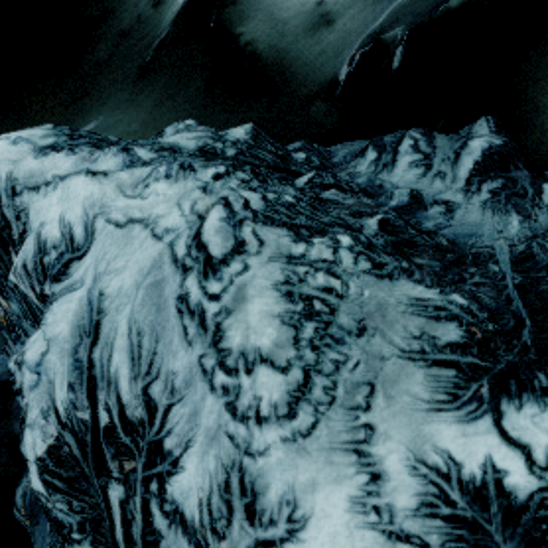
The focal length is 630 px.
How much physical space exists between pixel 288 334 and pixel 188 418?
0.60 ft

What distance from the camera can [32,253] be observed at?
1.01m

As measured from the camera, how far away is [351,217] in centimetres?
111

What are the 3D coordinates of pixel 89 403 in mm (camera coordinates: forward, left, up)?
(886, 257, -179)

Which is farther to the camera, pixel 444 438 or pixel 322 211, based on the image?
pixel 322 211

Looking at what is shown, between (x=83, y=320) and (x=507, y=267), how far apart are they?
727 mm

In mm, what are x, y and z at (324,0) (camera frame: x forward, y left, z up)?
(2746, -220, 1208)

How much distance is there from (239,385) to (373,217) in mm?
516

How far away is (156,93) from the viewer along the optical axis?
3043mm

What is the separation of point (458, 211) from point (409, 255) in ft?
1.82

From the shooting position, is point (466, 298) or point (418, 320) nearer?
point (418, 320)

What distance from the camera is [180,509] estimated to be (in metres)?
0.82

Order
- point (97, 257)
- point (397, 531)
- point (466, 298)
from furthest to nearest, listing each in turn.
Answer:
point (97, 257), point (466, 298), point (397, 531)

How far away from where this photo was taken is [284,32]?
2.72 m

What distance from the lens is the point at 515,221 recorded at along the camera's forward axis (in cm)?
140

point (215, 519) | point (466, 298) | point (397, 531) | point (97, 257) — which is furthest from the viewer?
point (97, 257)

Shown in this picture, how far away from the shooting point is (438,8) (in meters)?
2.04

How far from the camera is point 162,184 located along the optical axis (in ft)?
2.96

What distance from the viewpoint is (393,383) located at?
30.1 inches

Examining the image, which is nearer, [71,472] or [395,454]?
[395,454]

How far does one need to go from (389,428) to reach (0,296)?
850 millimetres

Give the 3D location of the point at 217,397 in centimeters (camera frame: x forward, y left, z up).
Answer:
(77, 7, -15)

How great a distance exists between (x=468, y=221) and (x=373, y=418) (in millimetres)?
806
